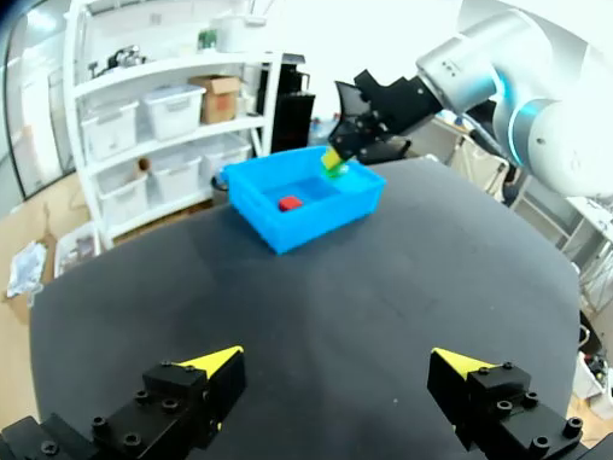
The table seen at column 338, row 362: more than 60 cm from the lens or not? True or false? false
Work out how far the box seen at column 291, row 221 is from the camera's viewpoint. 33 cm
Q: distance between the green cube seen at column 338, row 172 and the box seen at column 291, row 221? 10 cm
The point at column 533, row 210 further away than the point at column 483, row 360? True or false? true
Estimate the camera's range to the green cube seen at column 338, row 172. 37 cm
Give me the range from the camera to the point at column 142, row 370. 20 cm
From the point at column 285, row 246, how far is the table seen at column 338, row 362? 18 cm
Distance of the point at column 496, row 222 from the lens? 55 cm
